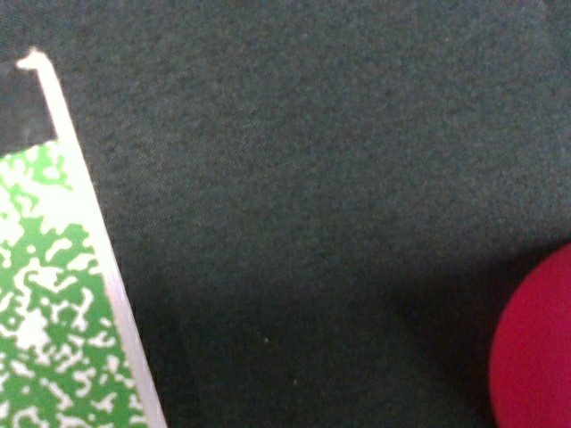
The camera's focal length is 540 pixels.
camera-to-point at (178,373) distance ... 11 centimeters
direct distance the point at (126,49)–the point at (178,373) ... 7 centimeters
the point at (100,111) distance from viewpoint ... 11 centimeters
